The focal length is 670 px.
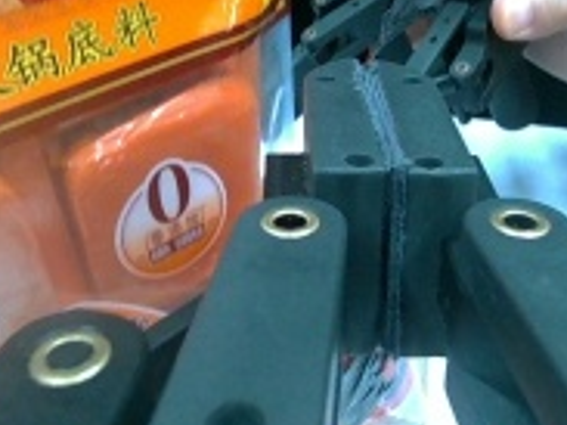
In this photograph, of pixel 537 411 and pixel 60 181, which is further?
pixel 60 181

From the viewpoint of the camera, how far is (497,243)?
0.07 metres

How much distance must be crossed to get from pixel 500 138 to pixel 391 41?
149 mm

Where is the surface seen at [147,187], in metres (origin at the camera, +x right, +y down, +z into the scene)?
(-0.036, -0.007, 0.180)

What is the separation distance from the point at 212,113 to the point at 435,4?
13.3cm

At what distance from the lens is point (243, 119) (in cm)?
19.1

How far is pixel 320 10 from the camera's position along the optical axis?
0.30 meters

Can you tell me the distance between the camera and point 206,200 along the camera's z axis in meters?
0.19

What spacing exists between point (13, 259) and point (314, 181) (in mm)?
102

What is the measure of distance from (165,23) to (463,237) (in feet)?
0.37

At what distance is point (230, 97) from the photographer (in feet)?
0.61

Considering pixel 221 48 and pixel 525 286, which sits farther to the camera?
pixel 221 48

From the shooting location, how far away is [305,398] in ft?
0.18

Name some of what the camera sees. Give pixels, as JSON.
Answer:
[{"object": "red packet", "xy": [370, 414]}]

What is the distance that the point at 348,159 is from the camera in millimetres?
92

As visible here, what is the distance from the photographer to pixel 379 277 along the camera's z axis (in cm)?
9.4

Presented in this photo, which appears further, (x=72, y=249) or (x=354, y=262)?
(x=72, y=249)

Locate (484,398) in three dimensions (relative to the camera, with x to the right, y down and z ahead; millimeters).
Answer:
(24, 21, 79)
